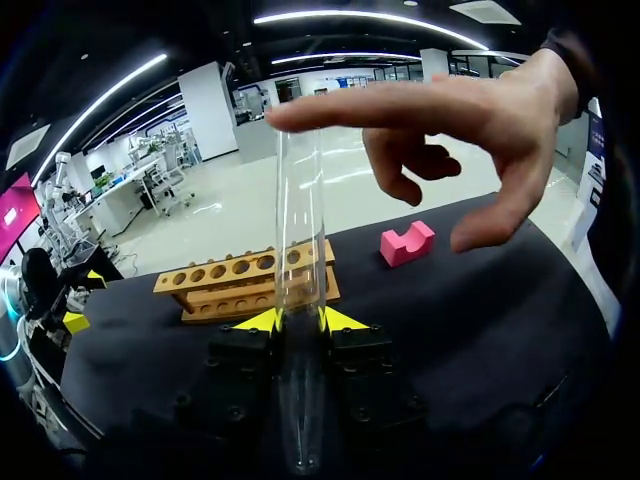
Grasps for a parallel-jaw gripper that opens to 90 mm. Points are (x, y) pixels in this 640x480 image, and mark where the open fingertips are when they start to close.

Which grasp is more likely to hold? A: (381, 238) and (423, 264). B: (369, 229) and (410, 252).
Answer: A

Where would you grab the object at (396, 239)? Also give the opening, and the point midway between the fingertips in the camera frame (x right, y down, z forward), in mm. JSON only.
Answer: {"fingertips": [[402, 234], [430, 257]], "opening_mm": 70, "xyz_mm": [176, 20, 311]}

